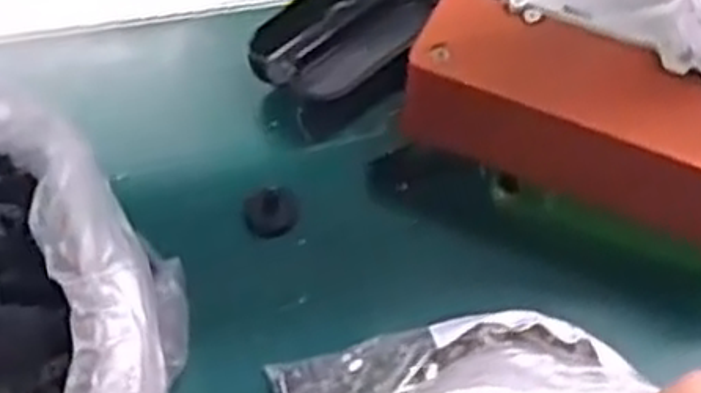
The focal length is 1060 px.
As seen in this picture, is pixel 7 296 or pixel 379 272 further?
pixel 379 272

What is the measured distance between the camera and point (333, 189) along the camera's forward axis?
16.45 inches

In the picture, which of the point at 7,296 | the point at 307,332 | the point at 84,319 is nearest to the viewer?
the point at 84,319

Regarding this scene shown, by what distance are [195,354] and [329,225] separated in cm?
7.1

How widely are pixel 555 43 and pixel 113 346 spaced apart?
185 millimetres

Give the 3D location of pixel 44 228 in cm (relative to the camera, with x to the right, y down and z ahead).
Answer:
(-9.7, 1.0, 34.1)

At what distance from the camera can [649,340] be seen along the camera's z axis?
407mm

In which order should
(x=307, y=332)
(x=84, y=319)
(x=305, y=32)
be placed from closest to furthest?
(x=84, y=319) → (x=307, y=332) → (x=305, y=32)

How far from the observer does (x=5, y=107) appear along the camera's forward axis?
0.362 metres

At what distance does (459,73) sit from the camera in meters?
0.367

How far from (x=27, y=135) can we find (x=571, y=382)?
7.85 inches

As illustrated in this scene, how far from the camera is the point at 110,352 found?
31.5cm

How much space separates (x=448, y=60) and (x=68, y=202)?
0.449 ft

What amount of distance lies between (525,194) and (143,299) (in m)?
0.159

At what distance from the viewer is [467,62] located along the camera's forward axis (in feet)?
1.210

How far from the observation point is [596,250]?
1.333 feet

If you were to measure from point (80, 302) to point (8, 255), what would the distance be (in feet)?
0.176

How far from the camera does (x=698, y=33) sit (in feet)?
1.227

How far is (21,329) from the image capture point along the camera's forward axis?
348mm

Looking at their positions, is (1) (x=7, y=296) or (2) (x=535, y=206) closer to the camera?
(1) (x=7, y=296)

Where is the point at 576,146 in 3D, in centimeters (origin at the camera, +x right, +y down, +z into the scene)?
(8.6, -1.9, 40.1)

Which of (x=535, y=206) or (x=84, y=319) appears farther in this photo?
(x=535, y=206)

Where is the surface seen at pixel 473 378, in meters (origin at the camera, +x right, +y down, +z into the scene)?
(0.031, 0.045, 0.264)
